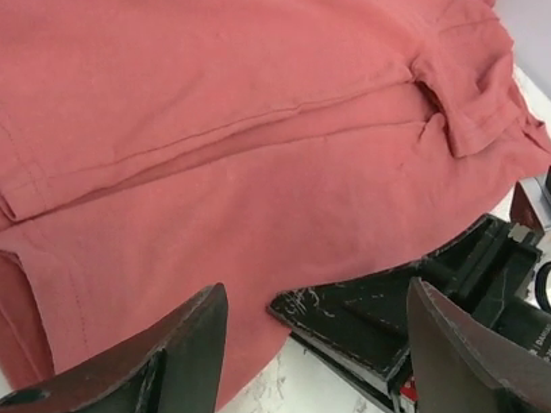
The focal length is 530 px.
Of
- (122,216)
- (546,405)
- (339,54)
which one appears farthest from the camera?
(339,54)

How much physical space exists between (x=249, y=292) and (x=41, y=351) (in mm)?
107

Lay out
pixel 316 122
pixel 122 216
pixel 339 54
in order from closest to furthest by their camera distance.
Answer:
pixel 122 216 < pixel 316 122 < pixel 339 54

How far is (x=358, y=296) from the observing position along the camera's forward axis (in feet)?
0.835

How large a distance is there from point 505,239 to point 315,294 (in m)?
0.096

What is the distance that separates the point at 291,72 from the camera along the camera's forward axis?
37.9cm

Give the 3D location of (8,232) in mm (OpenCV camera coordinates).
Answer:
(-107, 11, 222)

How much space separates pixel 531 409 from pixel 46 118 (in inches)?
9.62

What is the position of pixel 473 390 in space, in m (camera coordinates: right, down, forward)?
(0.032, 0.030, 0.081)

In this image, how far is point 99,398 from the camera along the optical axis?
73mm

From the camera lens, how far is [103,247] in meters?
0.246

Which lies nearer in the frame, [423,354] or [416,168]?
[423,354]

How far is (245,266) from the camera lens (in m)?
0.292

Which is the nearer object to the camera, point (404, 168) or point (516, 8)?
point (404, 168)

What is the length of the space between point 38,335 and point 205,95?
0.544 ft

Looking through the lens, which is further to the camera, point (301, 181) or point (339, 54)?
point (339, 54)

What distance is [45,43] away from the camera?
0.878ft

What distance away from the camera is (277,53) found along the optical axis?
14.81 inches

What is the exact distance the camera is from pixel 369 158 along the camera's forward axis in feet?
1.311

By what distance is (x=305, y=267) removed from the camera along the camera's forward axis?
31.9 centimetres

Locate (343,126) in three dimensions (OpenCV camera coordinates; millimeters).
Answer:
(51, -60, 396)

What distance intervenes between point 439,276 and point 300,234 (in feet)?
0.355

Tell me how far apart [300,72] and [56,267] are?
0.747ft
